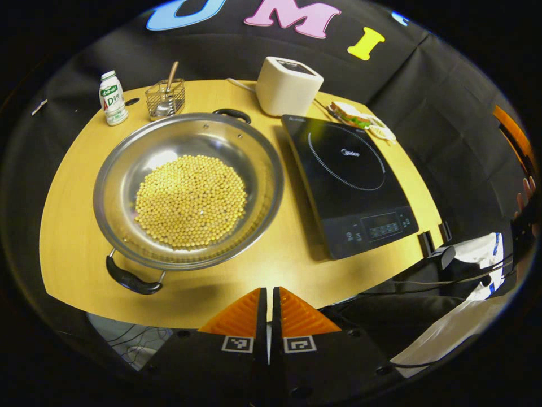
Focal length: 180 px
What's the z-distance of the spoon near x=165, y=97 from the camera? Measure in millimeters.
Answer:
Around 291 mm
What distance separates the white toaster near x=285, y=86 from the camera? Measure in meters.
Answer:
Around 0.341 m
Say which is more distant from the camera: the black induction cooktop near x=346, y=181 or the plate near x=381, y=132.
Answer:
The plate
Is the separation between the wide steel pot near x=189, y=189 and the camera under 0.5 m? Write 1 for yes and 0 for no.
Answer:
1
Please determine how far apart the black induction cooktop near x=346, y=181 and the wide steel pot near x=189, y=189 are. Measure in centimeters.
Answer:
Around 26.5 cm
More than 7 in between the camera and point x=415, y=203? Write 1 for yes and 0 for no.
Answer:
1
